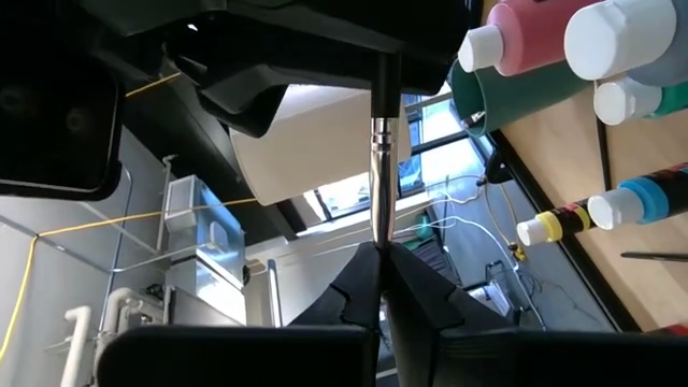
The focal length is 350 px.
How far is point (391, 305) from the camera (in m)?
0.089
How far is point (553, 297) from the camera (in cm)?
245.3
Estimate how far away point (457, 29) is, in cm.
7.7
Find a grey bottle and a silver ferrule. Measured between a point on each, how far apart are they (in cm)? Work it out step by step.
Grey bottle: at (664, 73), depth ≈ 13.5 cm
Silver ferrule: at (383, 125), depth ≈ 9.2 cm
Difference across the image ≈ 11.9 cm
Depth difference = 13.5 - 9.2 = 4.3 cm
Straight-line distance = √(difference across the image² + depth difference²) = √(11.9² + 4.3²) = 12.7 cm
